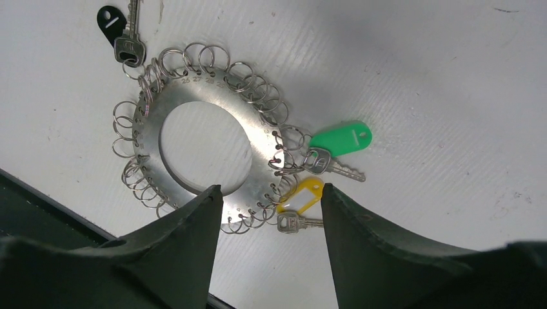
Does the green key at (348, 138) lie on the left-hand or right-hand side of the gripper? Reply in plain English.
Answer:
I'd say right.
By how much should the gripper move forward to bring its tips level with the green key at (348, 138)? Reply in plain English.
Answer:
Around 2.6 in forward.
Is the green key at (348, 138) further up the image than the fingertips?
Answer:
Yes.
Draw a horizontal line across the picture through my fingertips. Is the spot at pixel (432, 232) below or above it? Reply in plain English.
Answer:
In the picture, the spot at pixel (432, 232) is below the fingertips.
